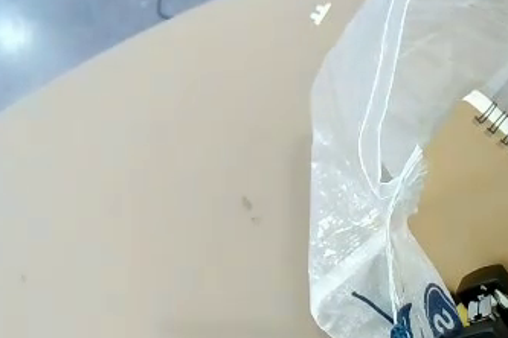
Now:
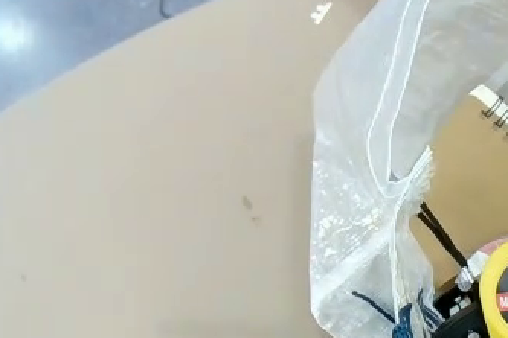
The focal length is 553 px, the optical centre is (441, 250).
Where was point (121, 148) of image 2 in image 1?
[120, 149]
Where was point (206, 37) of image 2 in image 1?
[205, 38]
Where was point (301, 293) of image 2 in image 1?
[300, 293]
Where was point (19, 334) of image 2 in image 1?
[18, 334]
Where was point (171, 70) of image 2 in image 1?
[170, 71]
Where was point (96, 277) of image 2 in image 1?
[96, 278]
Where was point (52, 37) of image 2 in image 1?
[52, 37]
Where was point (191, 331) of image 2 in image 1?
[190, 331]
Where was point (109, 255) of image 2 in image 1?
[108, 255]
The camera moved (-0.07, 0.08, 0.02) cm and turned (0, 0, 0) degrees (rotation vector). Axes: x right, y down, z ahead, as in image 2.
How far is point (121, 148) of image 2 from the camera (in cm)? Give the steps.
In image 1: (120, 149)
Lens distortion: too large to triangulate
Estimated depth ≈ 35.9 cm
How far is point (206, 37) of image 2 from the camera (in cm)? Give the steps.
In image 1: (205, 38)
Lens distortion: too large to triangulate
Estimated depth ≈ 37.9 cm
